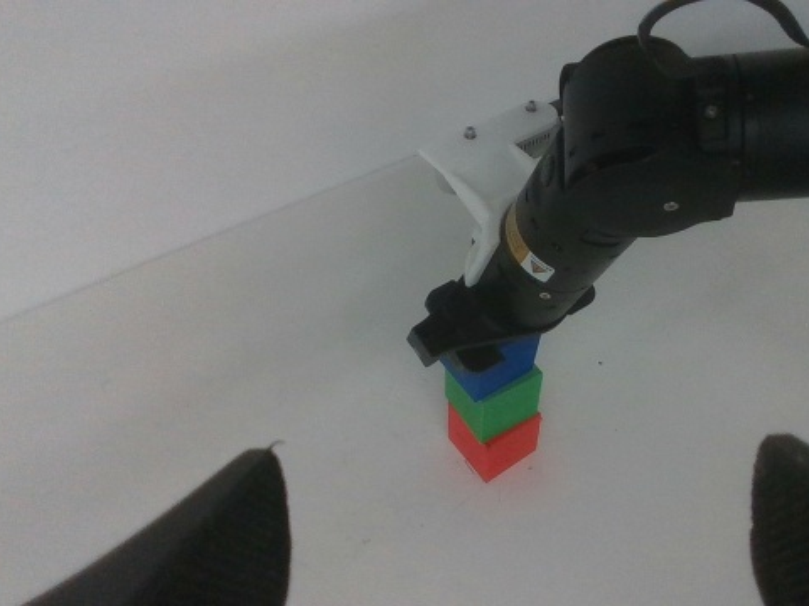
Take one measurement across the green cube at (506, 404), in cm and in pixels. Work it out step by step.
Real span ≈ 6.2 cm
Opposite edges: (453, 408), (539, 403)
Apparent span = √((539 − 453)² + (408 − 403)²) = 86 px
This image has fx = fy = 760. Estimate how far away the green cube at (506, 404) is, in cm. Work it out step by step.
Depth = focal length × real span ÷ apparent span = 760 × 6.2 ÷ 86 = 54.8 cm
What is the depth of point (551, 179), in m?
0.32
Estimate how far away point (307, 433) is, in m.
0.61
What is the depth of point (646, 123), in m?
0.28
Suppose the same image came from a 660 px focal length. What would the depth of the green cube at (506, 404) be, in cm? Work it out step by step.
Depth = focal length × real span ÷ apparent span = 660 × 6.2 ÷ 86 = 47.6 cm
